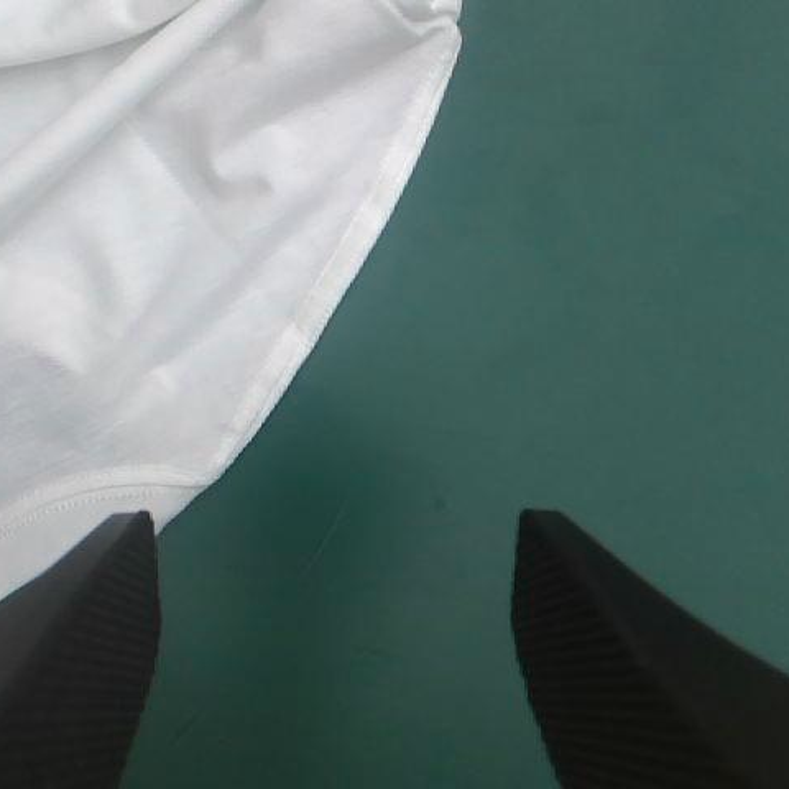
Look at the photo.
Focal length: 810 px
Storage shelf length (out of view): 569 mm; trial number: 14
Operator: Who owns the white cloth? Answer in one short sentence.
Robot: The photo can't tell me who owns it.
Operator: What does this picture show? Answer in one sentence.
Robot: A piece of white cloth with stitched edges lies on a dark green surface, with two dark gripper fingers reaching in from the bottom corners.
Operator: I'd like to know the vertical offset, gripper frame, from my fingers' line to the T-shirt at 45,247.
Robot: up 10 mm
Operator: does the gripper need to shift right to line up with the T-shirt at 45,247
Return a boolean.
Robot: false
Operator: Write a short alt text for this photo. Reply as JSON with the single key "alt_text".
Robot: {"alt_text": "White stitched fabric on a plain green surface, with two dark ridged gripper fingers at the bottom"}
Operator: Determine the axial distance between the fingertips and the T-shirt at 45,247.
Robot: 167 mm
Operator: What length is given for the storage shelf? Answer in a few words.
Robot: 569 mm
